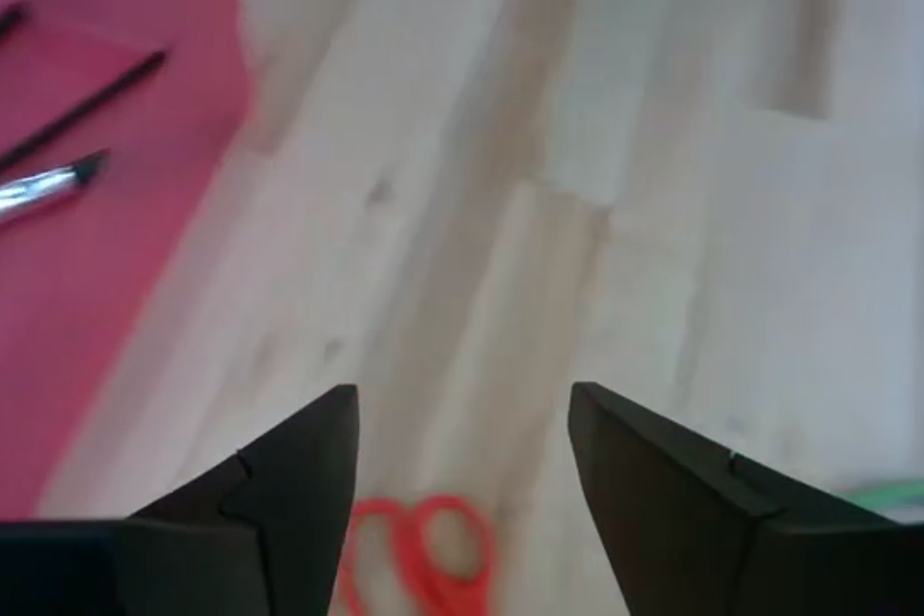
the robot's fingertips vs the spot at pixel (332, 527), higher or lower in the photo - higher
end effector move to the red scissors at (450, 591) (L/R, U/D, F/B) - left: 0.000 m, down: 0.104 m and forward: 0.054 m
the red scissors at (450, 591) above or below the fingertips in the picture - below
